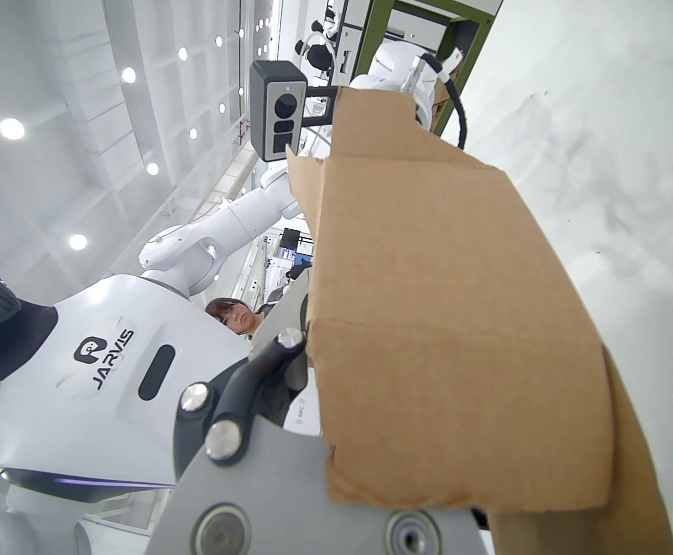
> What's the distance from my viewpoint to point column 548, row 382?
0.06 m
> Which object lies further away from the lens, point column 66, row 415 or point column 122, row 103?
point column 122, row 103
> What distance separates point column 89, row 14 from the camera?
2.59 m
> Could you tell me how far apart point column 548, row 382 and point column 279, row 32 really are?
7.87 m
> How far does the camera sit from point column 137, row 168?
4.01 m
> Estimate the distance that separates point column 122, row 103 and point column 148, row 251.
5.15 m
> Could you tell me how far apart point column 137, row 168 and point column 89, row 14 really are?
2.19 m
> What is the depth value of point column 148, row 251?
0.44 m
